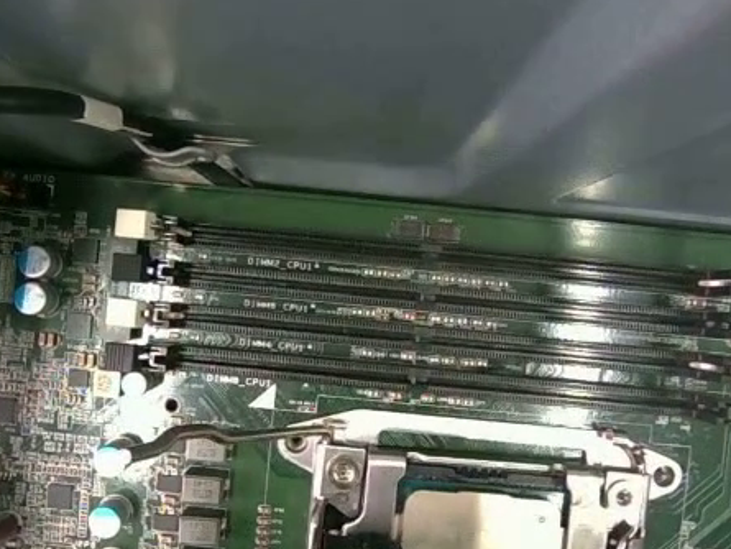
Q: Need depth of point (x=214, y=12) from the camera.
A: 82 mm
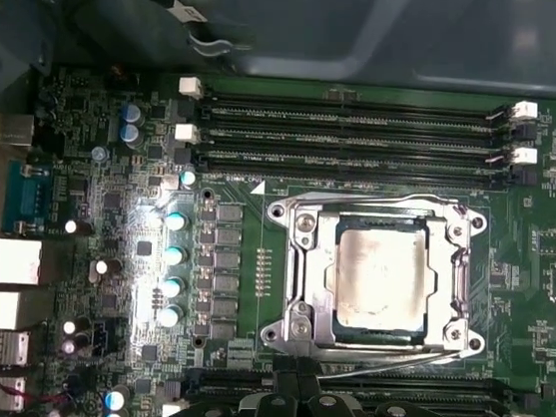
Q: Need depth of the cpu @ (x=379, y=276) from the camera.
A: 176 mm
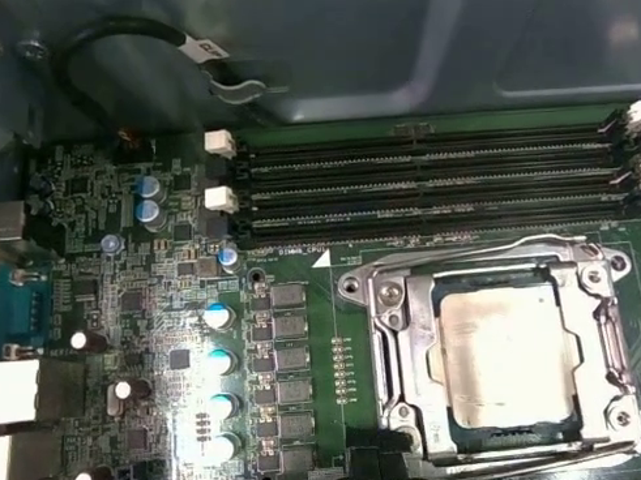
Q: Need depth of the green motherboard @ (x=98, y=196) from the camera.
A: 192 mm
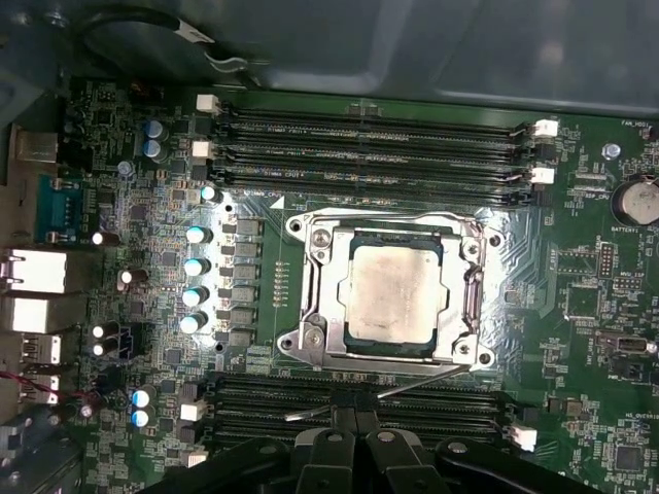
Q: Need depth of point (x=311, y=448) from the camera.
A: 105 mm
